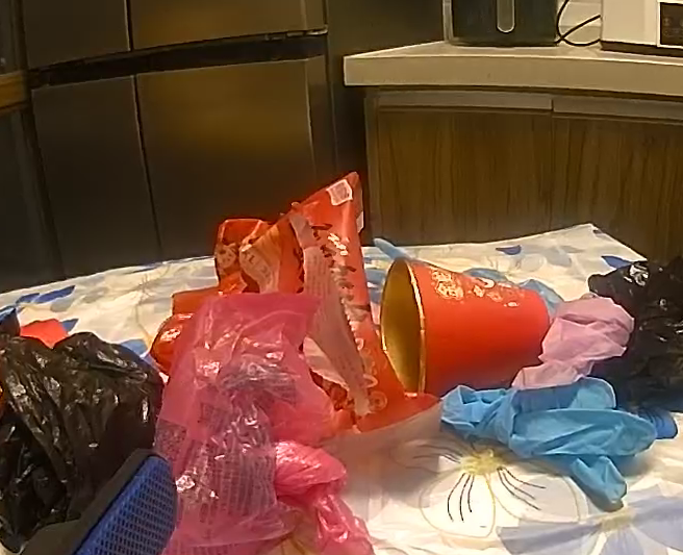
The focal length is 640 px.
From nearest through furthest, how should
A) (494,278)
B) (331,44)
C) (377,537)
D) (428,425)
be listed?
(377,537) → (428,425) → (494,278) → (331,44)

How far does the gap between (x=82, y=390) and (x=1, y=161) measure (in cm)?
124.9

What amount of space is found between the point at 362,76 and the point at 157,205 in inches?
17.62

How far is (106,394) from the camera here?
279 mm

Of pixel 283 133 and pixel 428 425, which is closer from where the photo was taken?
pixel 428 425

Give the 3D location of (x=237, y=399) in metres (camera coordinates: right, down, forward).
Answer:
(-0.042, 0.048, 0.250)

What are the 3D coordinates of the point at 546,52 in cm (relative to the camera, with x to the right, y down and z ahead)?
(37.8, -42.9, 112.3)

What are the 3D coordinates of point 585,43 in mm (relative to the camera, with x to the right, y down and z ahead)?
(510, -507, 1242)

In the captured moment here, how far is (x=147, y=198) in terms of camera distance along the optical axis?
3.844 feet

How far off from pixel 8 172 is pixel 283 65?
30.58 inches

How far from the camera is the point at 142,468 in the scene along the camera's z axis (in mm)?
103

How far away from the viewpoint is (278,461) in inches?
10.04

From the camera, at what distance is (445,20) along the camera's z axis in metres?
1.45

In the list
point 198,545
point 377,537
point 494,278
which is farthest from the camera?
point 494,278

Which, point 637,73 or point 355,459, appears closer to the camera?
point 355,459

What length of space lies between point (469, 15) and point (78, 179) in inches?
33.70

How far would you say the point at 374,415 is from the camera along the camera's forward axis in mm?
279

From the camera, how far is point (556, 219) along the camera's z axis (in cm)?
98.8

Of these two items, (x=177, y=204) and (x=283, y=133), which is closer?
(x=283, y=133)

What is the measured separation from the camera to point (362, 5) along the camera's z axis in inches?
42.01

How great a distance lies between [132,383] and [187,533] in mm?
99

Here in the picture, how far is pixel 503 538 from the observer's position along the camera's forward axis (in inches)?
10.50

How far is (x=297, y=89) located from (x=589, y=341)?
0.74 m
